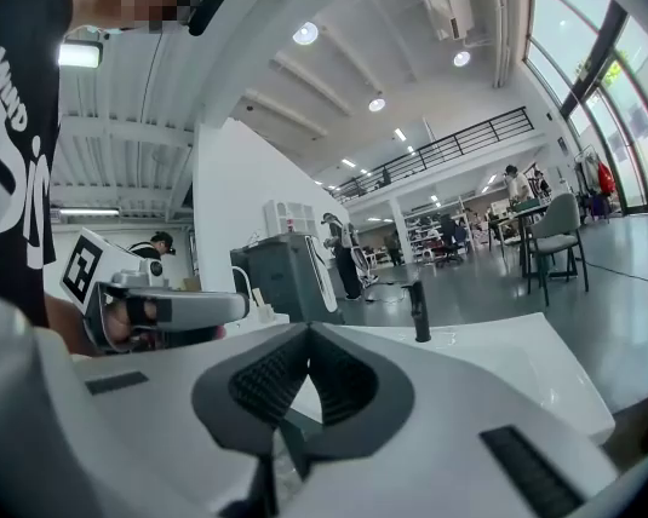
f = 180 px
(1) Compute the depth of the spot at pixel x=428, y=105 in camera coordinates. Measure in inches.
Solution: 166.9 in.
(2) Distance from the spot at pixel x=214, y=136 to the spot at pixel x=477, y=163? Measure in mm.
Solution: 6172 mm.
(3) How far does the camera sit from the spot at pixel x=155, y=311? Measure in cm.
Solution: 11.5 cm.
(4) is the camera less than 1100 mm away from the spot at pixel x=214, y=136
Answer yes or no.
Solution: No.
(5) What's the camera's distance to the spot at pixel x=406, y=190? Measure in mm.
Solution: 5244 mm.
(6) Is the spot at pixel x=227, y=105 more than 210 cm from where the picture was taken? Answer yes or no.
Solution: No.
